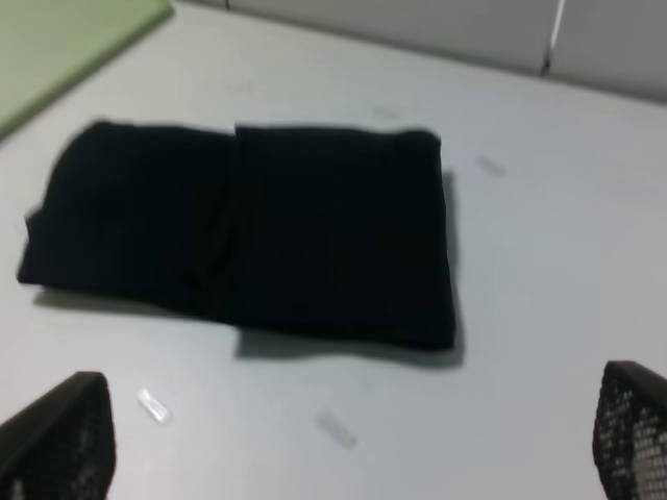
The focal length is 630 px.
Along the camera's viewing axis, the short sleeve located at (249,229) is 19.3 inches out.
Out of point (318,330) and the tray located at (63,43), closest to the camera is point (318,330).
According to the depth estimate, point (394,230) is 18.8 inches from the camera.
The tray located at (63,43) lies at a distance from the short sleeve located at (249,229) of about 16.8 inches.
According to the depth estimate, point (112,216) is 19.6 inches from the camera.
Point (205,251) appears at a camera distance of 19.5 inches.
